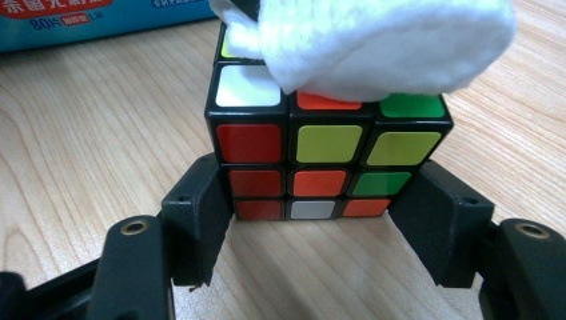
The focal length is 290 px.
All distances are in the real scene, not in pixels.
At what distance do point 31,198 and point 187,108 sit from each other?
0.074 metres

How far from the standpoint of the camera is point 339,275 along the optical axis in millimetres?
100

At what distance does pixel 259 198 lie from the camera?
8.5 cm

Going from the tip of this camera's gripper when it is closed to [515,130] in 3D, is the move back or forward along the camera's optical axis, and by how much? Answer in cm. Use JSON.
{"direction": "forward", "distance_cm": 1.9}

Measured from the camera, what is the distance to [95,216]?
0.113 meters

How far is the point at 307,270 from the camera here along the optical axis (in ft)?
0.330

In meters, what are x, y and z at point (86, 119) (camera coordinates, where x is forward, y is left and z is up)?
(0.141, 0.096, 0.020)

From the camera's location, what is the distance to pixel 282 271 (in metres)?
0.101

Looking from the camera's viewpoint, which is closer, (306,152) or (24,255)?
(306,152)

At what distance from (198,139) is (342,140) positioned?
0.281ft

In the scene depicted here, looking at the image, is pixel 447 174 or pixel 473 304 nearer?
pixel 447 174

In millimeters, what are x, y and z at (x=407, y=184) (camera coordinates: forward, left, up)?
(80, -34, -7)

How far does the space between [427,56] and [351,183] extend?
4.2cm

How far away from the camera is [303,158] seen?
2.73 inches

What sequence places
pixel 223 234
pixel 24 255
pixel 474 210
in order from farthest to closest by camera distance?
1. pixel 24 255
2. pixel 223 234
3. pixel 474 210

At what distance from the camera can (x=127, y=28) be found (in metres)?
0.171

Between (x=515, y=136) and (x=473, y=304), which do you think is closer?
(x=473, y=304)

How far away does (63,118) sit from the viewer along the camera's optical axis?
0.464 feet

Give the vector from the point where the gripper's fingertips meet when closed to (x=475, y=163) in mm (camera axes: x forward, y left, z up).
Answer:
(10, -73, 5)

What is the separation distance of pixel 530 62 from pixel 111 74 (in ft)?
0.751

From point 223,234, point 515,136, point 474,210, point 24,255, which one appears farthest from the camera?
point 515,136

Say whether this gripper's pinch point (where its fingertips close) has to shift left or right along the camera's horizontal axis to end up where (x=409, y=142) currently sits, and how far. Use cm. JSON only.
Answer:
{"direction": "right", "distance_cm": 1.9}

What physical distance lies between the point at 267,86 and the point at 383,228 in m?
0.074

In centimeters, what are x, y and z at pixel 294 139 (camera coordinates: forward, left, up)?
(6.4, -0.3, 0.4)

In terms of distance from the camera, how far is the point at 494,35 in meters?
0.041

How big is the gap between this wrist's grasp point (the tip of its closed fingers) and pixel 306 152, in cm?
4.5
